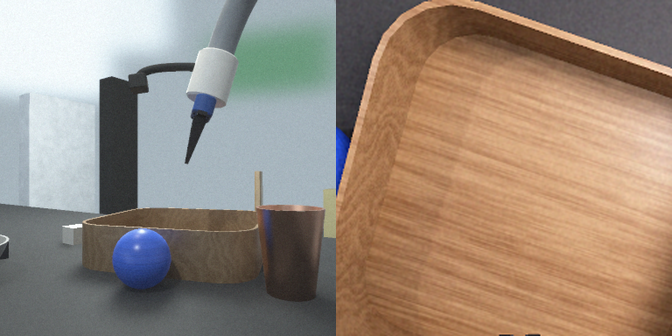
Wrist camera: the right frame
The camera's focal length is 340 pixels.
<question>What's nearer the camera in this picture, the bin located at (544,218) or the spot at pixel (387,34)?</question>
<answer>spot at pixel (387,34)</answer>
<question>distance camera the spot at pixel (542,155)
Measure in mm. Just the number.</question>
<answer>262</answer>
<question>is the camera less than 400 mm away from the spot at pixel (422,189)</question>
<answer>yes</answer>
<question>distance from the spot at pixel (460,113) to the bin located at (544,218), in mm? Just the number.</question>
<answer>104</answer>
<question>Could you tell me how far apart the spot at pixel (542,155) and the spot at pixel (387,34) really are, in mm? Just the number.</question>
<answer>129</answer>
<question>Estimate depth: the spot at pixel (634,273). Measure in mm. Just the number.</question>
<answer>260</answer>
